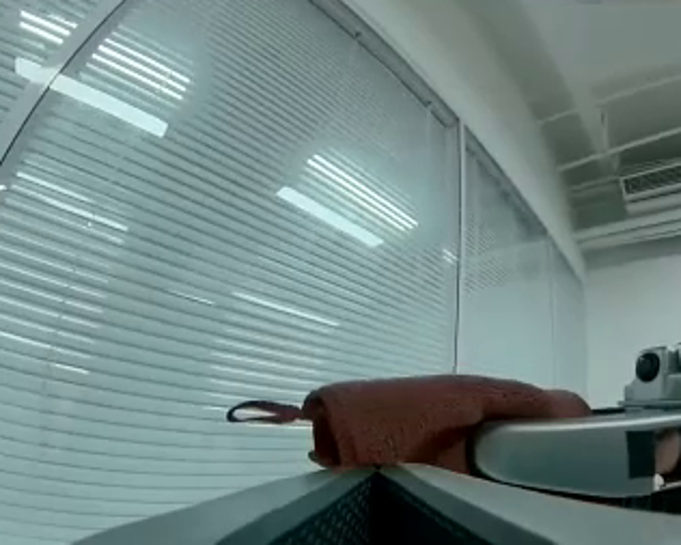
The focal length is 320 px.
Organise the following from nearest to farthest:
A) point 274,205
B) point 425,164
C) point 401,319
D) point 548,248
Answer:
point 274,205
point 401,319
point 425,164
point 548,248

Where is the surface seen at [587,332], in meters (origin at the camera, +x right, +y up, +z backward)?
(1.959, -0.446, -2.125)

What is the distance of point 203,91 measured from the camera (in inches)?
22.48

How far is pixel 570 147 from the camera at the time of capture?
218.9 centimetres

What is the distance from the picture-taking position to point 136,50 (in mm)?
496

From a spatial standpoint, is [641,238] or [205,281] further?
[641,238]

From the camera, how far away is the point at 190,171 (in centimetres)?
53.5

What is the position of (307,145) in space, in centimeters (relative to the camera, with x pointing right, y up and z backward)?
(-7.5, 27.7, -69.9)

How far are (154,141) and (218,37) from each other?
294 mm

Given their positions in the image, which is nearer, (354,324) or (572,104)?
(354,324)

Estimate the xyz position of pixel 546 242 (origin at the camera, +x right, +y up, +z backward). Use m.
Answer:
(1.181, 0.200, -1.668)

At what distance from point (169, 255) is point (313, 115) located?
0.456m

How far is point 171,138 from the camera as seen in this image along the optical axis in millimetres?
522

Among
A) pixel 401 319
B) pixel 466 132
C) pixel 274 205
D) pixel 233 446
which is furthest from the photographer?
pixel 466 132

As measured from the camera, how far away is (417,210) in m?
0.888

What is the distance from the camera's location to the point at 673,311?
5.793 ft

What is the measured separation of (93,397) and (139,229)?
0.250 m

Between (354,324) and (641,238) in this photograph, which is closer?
(354,324)

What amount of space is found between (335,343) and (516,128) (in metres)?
1.714

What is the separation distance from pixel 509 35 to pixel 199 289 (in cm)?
225.6

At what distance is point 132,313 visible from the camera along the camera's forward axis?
440 millimetres

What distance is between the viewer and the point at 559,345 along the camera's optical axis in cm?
152.7

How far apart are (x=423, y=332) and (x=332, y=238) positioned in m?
0.339
